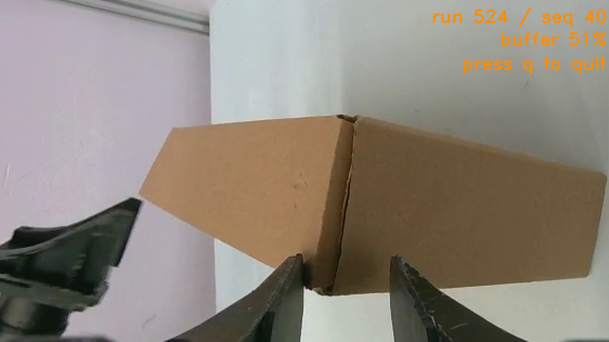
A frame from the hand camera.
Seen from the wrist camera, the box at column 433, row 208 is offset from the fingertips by 3.4 centimeters to the right.
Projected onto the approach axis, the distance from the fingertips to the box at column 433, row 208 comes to 2.9 centimeters.
